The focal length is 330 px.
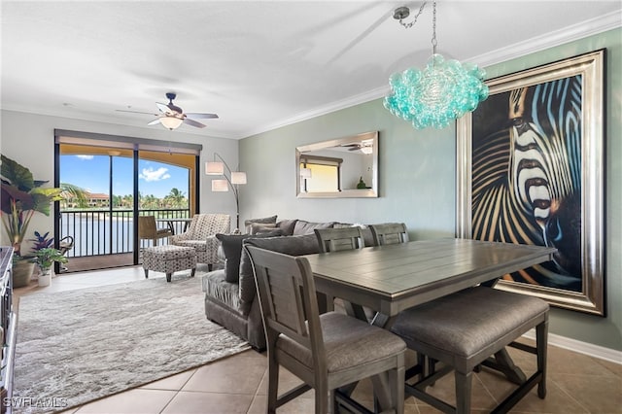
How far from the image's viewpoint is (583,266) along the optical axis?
2533 millimetres

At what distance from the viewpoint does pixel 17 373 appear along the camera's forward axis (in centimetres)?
220

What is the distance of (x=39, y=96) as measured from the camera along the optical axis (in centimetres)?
433

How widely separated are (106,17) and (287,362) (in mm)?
2701

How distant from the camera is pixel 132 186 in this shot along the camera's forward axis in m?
6.02

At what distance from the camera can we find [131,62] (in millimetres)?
3260

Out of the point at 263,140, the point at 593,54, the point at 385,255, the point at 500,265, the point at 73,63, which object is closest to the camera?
the point at 500,265

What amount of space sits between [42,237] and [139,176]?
5.86 ft

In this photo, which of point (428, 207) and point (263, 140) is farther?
point (263, 140)

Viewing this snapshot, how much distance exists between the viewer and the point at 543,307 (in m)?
1.96

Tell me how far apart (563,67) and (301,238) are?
248cm

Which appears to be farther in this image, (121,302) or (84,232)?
(84,232)

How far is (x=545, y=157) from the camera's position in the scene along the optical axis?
273cm

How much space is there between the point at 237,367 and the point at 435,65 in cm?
241

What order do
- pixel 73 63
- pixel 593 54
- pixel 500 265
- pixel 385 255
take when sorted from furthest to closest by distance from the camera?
pixel 73 63
pixel 593 54
pixel 385 255
pixel 500 265

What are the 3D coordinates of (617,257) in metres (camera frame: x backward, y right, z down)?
(-2.41, 2.23, 0.36)

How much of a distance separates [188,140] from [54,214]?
2.45 metres

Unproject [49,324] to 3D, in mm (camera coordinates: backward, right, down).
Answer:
(-3096, -2446, 1094)

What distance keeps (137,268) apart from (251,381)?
439cm

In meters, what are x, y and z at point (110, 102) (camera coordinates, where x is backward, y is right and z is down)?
(-4.62, -2.80, -1.46)

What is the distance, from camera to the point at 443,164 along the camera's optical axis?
346cm

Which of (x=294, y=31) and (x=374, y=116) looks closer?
(x=294, y=31)

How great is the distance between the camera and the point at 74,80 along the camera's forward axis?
376 centimetres
